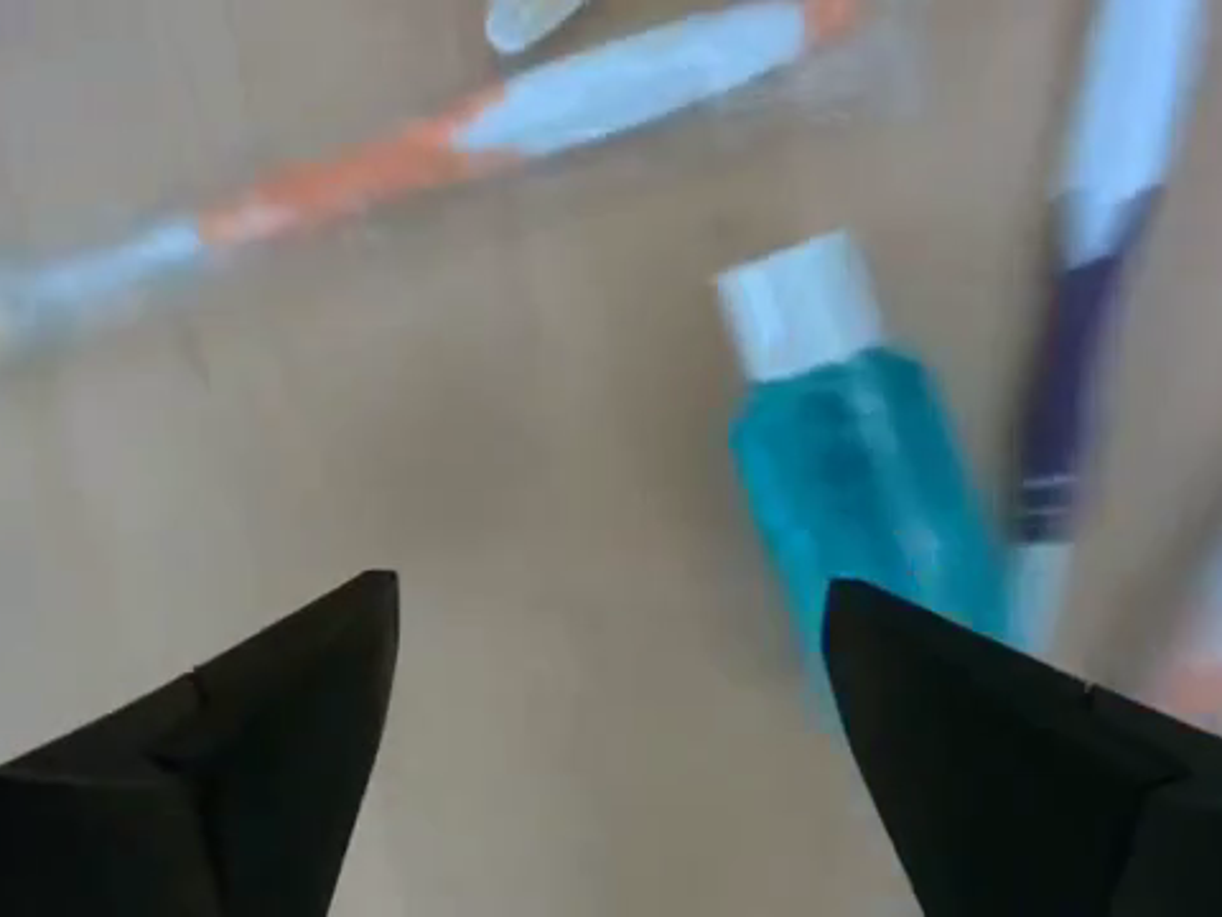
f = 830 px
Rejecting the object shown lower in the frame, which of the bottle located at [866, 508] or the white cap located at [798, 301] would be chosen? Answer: the white cap
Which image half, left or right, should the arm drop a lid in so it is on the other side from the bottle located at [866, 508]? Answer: left
